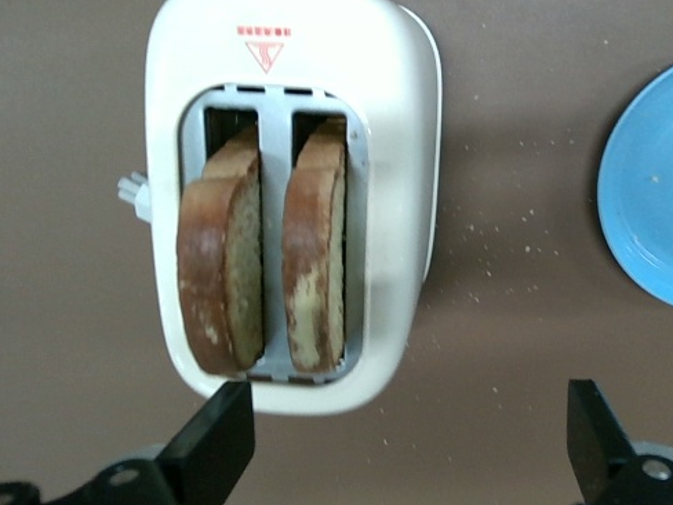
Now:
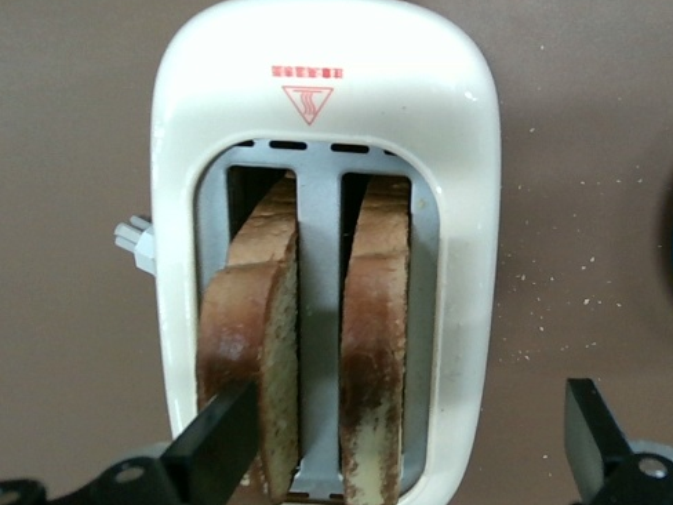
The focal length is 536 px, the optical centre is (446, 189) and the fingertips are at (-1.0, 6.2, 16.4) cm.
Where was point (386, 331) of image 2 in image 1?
[315, 217]
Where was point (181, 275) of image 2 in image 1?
[168, 193]
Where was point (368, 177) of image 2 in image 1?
[316, 118]
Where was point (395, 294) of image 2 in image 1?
[323, 192]
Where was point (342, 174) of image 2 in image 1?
[293, 113]
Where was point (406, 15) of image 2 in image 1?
out of view
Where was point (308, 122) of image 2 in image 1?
[265, 70]
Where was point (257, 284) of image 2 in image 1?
[223, 189]
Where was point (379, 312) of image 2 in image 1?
[311, 204]
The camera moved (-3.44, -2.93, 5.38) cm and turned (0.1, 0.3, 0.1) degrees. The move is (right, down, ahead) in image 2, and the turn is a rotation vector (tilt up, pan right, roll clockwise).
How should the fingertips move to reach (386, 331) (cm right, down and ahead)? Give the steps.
Match in image 1: (315, 217)
Lens distortion: small
Without the rotation = (315, 217) rotated by (-0.1, -0.3, -0.1) degrees = (312, 218)
Shift in y = 218 − 331 = -113 px
Pixels from centre = 218 − 189 = 29 px
Depth = (focal length × move down − pixels from centre × move ahead) / shift = (536 × (-2.93) − 29 × 5.38) / (-113) = (-1570.48 − 156.02) / (-113) = -1726.5 / (-113) = 15.3 cm
Right of the camera = (x − centre x) × depth / focal length = (386 − 446) × 15.3 / 536 = -1.7 cm
Down from the camera = (y − centre y) × depth / focal length = (331 − 189) × 15.3 / 536 = 4.1 cm
Offset = (right, down, depth) − fingertips = (-1.7, 4.1, 15.3) − (-1.0, 6.2, 16.4) = (-0.7, -2.1, -1.1) cm
Between the fingers? no
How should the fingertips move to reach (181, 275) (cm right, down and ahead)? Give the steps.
Match in image 1: (168, 193)
Lens distortion: small
Without the rotation = (168, 193) rotated by (-0.1, -0.3, -0.1) degrees = (164, 194)
Shift in y = 194 − 275 = -81 px
Pixels from centre = 194 − 189 = 5 px
Depth = (focal length × move down − pixels from centre × move ahead) / shift = (536 × (-2.93) − 5 × 5.38) / (-81) = (-1570.48 − 26.9) / (-81) = -1597.38 / (-81) = 19.7 cm
Right of the camera = (x − centre x) × depth / focal length = (181 − 446) × 19.7 / 536 = -9.7 cm
Down from the camera = (y − centre y) × depth / focal length = (275 − 189) × 19.7 / 536 = 3.2 cm
Offset = (right, down, depth) − fingertips = (-9.7, 3.2, 19.7) − (-1.0, 6.2, 16.4) = (-8.7, -3.0, 3.3) cm
Between the fingers? no
